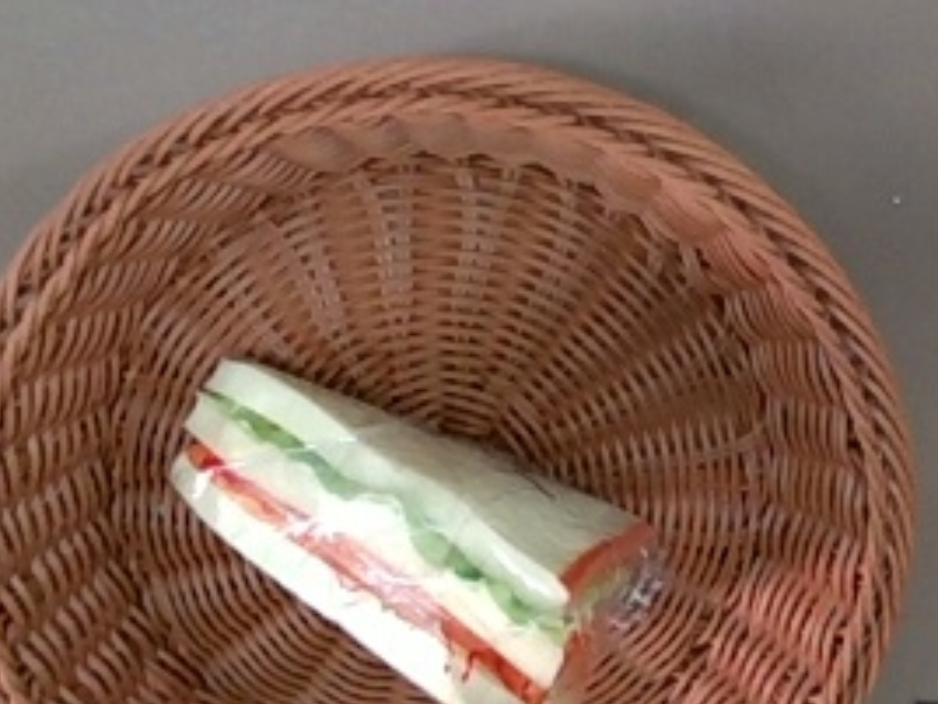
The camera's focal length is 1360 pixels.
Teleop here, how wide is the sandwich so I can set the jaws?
about 2.5 in
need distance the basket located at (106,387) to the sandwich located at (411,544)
about 5.3 in
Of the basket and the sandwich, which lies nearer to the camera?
the sandwich
